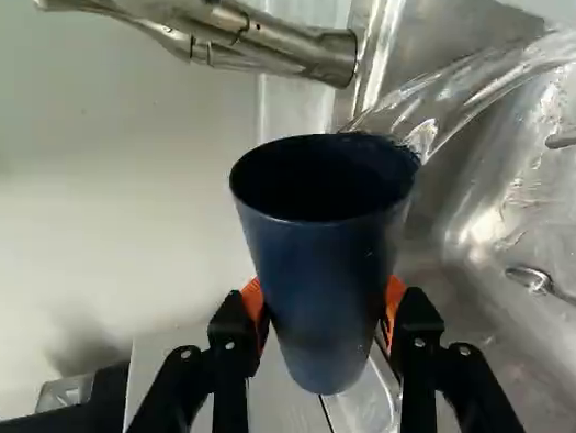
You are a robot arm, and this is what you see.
Looking at this photo, what's the depth of the sink basin @ x=509, y=199 in centimetres?
32.4 centimeters.
Looking at this photo, what's the depth of point x=149, y=107 in centimetres?
37.9 centimeters.
Looking at this photo, what's the depth of point x=222, y=288 in centimetres?
60.4 centimeters.
Looking at this photo, what's the depth of point x=198, y=240 in centimetres?
51.4 centimeters.
Looking at this photo, what's the depth of point x=190, y=407 in centimetres?
11.6 centimeters.
Looking at this photo, what's the depth of point x=571, y=357 in centimetres?
25.5 centimeters.
